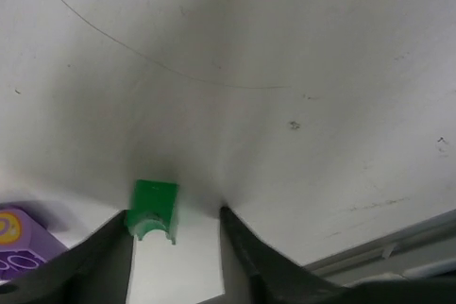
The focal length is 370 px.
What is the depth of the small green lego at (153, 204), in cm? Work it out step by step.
Actual size ≈ 1.8 cm
Opposite edges: (151, 231), (156, 181)
Size in pixels = √((156 − 151)² + (231 − 181)²) = 50 px
Distance from the camera = focal length × actual size / size in pixels = 370 × 1.8 / 50 = 13.3 cm
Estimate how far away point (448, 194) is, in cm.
12.0
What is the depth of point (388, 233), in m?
0.14
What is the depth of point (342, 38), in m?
0.08
